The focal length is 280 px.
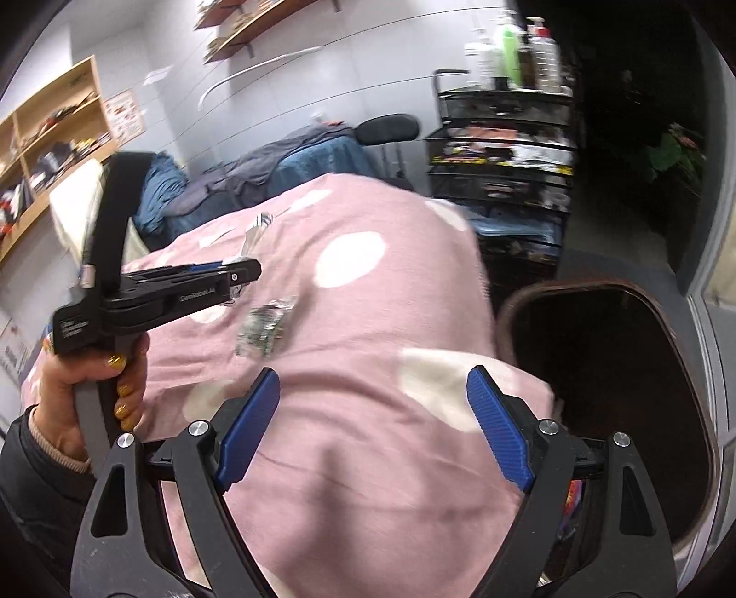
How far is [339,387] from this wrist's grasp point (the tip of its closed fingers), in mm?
29

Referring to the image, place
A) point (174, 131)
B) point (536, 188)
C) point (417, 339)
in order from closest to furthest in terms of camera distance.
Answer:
point (417, 339)
point (536, 188)
point (174, 131)

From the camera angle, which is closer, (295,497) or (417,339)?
(295,497)

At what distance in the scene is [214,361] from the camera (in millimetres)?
265

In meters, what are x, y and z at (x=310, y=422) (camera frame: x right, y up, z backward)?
(-0.034, -0.067, -0.139)

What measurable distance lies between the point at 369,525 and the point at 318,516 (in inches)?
0.93

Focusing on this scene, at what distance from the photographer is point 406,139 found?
41.89 inches

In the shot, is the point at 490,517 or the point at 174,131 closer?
the point at 490,517

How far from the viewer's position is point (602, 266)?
1.11m

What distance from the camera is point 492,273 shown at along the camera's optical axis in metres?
0.66

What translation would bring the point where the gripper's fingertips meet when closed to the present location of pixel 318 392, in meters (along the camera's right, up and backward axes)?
(-0.032, -0.017, -0.021)

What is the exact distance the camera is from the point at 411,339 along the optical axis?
0.17m

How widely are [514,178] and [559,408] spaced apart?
0.45 metres

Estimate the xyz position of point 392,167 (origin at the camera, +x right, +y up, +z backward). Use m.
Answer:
(0.087, 0.609, -1.234)

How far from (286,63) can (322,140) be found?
711 millimetres

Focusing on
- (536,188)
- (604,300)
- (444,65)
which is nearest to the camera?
(604,300)

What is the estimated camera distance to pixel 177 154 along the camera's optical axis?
217.3 centimetres

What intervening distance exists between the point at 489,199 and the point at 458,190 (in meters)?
0.08

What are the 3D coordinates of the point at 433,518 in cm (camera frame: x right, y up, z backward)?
(2.7, -9.9, -9.6)

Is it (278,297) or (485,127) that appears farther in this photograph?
(485,127)

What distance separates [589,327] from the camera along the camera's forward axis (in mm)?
272

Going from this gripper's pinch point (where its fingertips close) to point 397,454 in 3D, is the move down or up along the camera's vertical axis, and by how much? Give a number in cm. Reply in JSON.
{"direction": "down", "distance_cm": 3.7}

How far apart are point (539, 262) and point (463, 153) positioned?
0.31 meters

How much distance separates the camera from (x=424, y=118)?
105.6cm

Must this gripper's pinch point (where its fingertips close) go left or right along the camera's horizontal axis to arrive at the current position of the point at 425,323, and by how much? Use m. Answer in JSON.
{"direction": "right", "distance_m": 0.034}

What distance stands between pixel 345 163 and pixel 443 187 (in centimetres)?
65.2

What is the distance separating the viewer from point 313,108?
1270 millimetres
